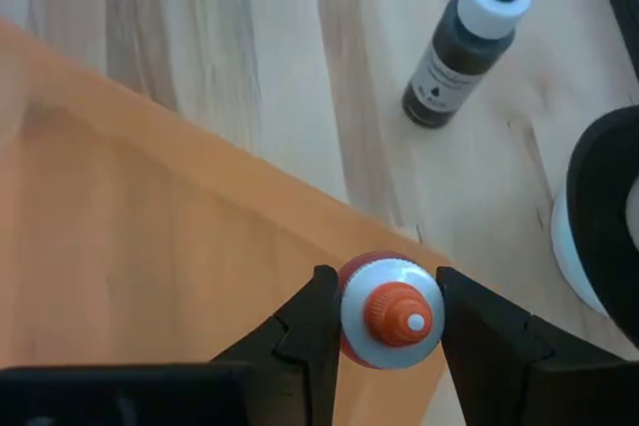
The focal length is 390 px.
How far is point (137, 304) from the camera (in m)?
0.20
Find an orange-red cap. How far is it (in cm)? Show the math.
Position in the image: (395, 309)
Edges: (365, 314), (431, 314)
Size in pixels = 431 - 365 = 66 px
Real size: about 1.5 cm
Depth = focal length * real size / size in pixels = 390 * 1.5 / 66 = 8.9 cm
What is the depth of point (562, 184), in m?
0.25
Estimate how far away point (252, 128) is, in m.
0.23
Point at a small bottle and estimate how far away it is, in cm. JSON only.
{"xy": [472, 39], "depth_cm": 17.4}
